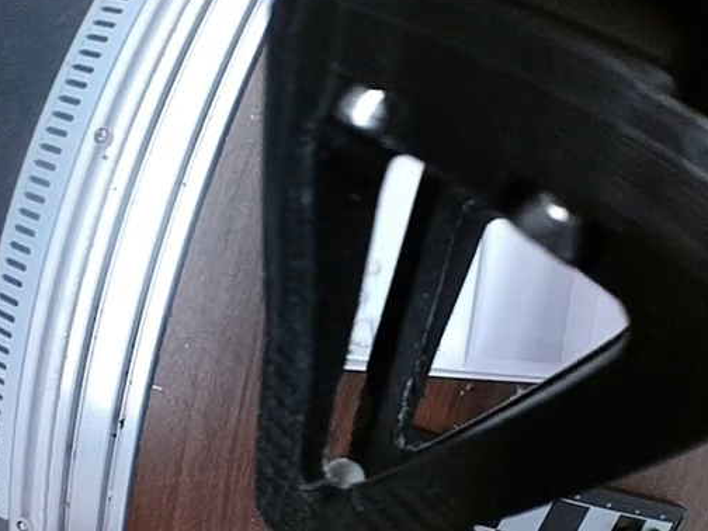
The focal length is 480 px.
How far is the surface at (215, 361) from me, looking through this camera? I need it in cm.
26.8
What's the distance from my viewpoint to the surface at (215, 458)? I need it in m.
0.267
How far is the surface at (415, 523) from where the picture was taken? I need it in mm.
50
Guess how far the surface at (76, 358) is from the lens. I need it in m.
0.258
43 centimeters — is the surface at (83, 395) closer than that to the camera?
yes
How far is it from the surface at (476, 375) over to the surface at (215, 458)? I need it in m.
0.165
